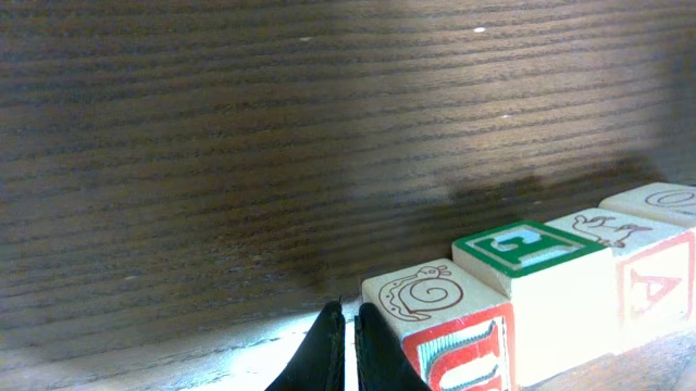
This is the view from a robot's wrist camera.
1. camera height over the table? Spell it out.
four inches
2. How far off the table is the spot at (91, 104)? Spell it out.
zero inches
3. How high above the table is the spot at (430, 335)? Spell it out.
one inch
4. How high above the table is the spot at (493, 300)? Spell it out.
one inch
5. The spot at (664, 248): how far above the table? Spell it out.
one inch
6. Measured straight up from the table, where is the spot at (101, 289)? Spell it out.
zero inches
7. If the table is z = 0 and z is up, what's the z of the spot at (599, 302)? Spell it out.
one inch
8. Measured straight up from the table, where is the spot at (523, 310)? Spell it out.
one inch
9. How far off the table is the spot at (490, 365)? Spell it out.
one inch
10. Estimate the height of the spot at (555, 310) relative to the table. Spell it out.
one inch
